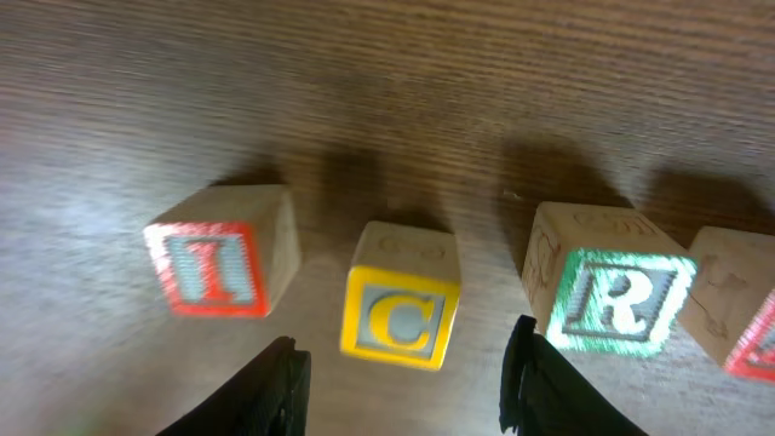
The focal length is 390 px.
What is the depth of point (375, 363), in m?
0.15
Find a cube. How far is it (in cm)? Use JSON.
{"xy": [402, 298], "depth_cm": 10.4}
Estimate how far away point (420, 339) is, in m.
0.11
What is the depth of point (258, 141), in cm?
12.3
